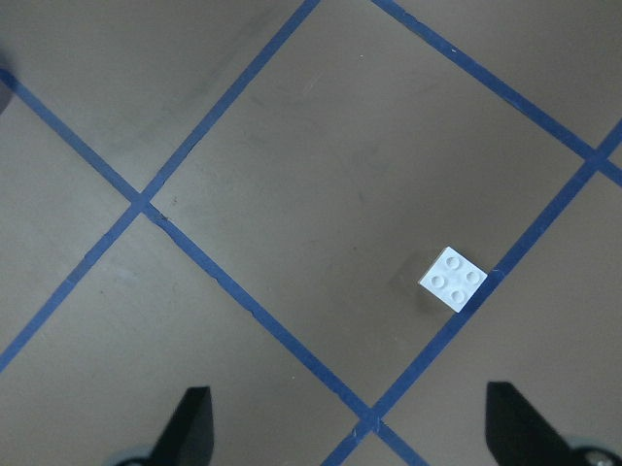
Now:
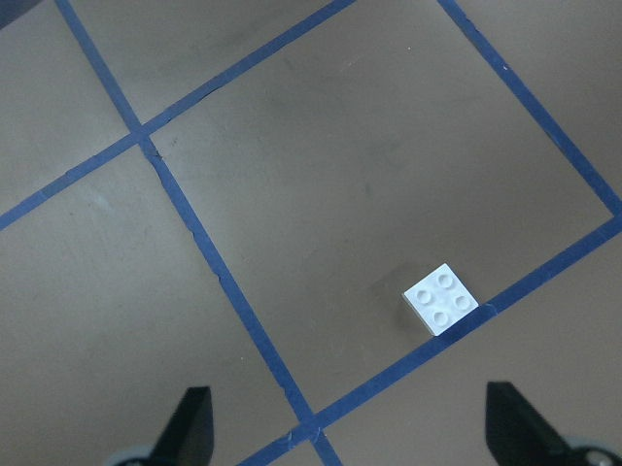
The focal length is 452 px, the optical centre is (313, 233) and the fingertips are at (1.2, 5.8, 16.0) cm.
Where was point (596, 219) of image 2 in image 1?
[570, 168]
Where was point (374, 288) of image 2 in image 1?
[392, 284]
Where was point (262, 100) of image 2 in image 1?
[242, 140]
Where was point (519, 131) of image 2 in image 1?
[481, 106]
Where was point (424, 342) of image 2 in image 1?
[448, 319]
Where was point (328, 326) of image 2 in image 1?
[361, 328]
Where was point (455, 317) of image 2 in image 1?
[470, 292]
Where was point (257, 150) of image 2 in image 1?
[251, 188]
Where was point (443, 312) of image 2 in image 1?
[458, 290]
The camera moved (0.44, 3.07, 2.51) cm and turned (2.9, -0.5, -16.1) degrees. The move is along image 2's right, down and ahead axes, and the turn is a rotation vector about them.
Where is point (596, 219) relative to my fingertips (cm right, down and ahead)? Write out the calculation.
Match in image 1: (570, 168)
Lens distortion: small
Without the rotation = (570, 168) rotated by (-2.9, 0.5, 16.1) degrees = (579, 265)
Shift in y = 265 - 219 = 46 px
Pixels from centre = 265 - 233 = 32 px
Depth = (focal length * move down - pixels from centre * move ahead) / shift = (452 * 3.07 - 32 * 2.51) / 46 = (1387.64 - 80.32) / 46 = 1307.32 / 46 = 28.4 cm
Right of the camera = (x - centre x) * depth / focal length = (596 - 313) * 28.4 / 452 = 17.8 cm
Down from the camera = (y - centre y) * depth / focal length = (219 - 233) * 28.4 / 452 = -0.9 cm
From the fingertips = (right, down, depth) - fingertips = (17.8, -0.9, 28.4) - (1.2, 5.8, 16.0) = (16.6, -6.7, 12.4) cm
Between the fingers? no
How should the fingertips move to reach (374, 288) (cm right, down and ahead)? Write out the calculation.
Match in image 1: (392, 284)
Lens distortion: small
Without the rotation = (392, 284) rotated by (-2.9, 0.5, 16.1) degrees = (376, 328)
Shift in y = 328 - 288 = 40 px
Pixels from centre = 328 - 233 = 95 px
Depth = (focal length * move down - pixels from centre * move ahead) / shift = (452 * 3.07 - 95 * 2.51) / 40 = (1387.64 - 238.45) / 40 = 1149.19 / 40 = 28.7 cm
Right of the camera = (x - centre x) * depth / focal length = (374 - 313) * 28.7 / 452 = 3.9 cm
Down from the camera = (y - centre y) * depth / focal length = (288 - 233) * 28.7 / 452 = 3.5 cm
From the fingertips = (right, down, depth) - fingertips = (3.9, 3.5, 28.7) - (1.2, 5.8, 16.0) = (2.7, -2.3, 12.7) cm
Between the fingers? no
